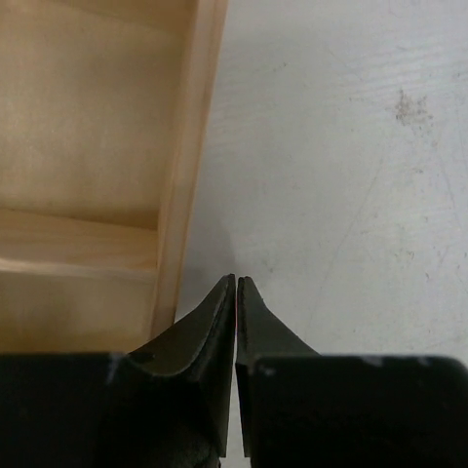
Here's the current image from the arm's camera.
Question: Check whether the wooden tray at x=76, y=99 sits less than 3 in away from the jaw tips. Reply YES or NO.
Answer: NO

